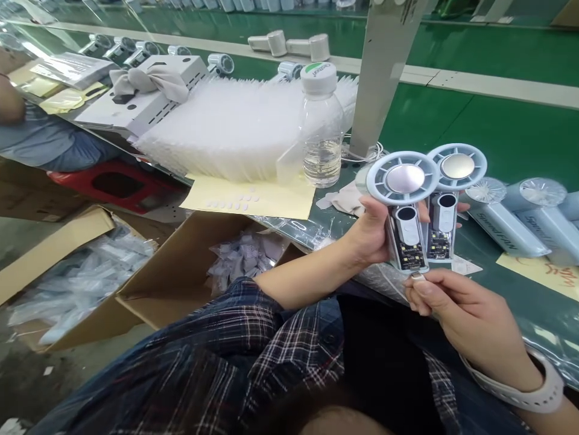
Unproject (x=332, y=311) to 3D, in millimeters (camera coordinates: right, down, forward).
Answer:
(49, 139, 210)

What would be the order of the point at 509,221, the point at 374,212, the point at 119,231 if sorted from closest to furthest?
the point at 374,212 < the point at 509,221 < the point at 119,231

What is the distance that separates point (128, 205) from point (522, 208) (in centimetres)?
198.2

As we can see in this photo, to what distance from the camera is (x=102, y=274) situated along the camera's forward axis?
3.079ft

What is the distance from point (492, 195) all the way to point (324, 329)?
1.054 ft

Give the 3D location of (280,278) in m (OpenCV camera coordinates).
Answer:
(-0.012, 0.114, 0.270)

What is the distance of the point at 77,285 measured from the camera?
897mm

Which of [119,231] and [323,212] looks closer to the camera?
[323,212]

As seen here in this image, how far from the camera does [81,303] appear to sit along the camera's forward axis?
3.041 feet

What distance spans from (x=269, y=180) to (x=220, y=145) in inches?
4.74

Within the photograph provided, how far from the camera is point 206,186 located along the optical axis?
1.395 ft

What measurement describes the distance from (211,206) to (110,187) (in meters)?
1.322

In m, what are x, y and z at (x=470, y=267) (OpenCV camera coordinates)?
(0.267, 0.097, 0.258)

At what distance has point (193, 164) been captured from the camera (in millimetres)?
389

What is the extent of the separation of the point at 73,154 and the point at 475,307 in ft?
4.980

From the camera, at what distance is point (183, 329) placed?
0.170 metres

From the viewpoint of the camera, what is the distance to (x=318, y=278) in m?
0.244

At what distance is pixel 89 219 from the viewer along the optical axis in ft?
3.281

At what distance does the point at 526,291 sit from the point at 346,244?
282 mm

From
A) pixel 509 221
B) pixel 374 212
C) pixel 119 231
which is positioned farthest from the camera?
pixel 119 231

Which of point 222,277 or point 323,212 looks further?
point 222,277

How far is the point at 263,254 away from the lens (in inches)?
41.89
